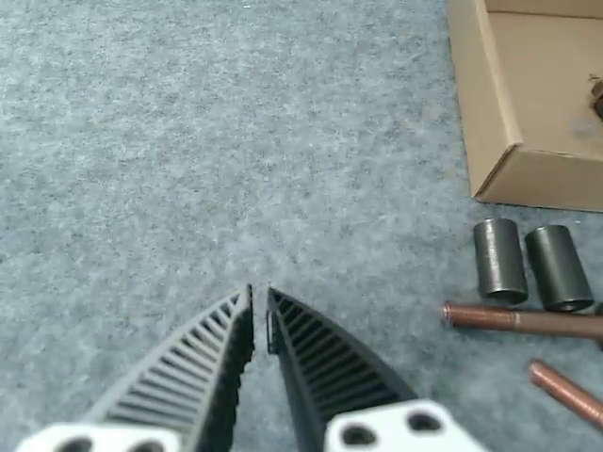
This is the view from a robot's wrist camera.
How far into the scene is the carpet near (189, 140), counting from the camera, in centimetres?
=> about 22.2 centimetres
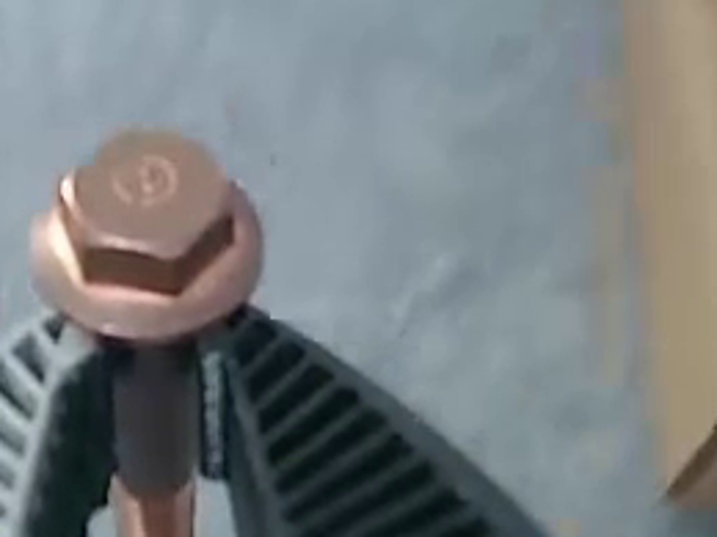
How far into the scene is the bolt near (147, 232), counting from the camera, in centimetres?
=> about 10.8 centimetres
